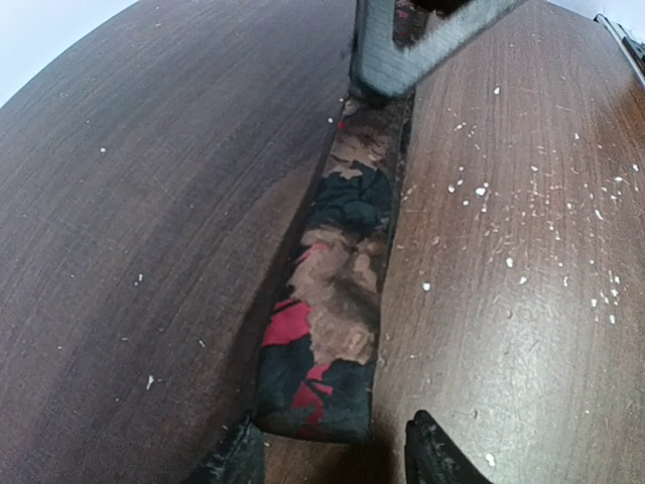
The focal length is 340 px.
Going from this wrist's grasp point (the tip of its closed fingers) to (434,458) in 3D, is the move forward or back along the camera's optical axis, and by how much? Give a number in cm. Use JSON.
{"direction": "back", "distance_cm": 2.8}

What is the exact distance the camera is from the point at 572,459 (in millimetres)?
92

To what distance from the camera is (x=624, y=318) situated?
0.390 ft

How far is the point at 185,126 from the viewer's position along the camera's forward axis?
0.19 meters

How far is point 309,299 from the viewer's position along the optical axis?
0.10 meters

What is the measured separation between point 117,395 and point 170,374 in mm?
27

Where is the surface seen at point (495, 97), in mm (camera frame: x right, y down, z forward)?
(113, -106, 198)

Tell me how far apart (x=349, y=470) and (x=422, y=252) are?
9.0cm

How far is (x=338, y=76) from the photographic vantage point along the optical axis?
0.682ft

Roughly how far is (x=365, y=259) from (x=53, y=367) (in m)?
0.15

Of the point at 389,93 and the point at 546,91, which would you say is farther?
the point at 546,91

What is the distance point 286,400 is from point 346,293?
0.04m

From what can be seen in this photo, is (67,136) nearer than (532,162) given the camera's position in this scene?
No

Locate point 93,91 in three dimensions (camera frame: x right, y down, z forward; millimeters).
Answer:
(-213, -144, 229)

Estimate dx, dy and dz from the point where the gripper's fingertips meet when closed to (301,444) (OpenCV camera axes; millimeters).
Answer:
(-11, 13, 11)

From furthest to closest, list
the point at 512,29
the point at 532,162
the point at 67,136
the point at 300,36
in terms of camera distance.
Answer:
1. the point at 512,29
2. the point at 300,36
3. the point at 67,136
4. the point at 532,162

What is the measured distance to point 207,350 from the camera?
121 millimetres

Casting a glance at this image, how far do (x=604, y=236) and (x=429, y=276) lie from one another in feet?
0.35

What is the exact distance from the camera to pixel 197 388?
0.11 metres

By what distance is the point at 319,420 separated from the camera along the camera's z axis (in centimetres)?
8.3

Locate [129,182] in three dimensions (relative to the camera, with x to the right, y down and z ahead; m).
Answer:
(-0.115, -0.040, 0.168)

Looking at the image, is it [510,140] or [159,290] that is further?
[510,140]

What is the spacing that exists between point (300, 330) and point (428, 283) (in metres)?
0.06

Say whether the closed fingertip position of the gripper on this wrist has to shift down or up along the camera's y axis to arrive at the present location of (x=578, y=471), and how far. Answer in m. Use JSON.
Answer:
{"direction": "down", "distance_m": 0.033}

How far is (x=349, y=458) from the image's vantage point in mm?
101

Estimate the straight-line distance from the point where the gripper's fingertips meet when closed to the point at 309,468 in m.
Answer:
0.02

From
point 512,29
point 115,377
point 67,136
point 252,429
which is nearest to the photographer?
point 252,429
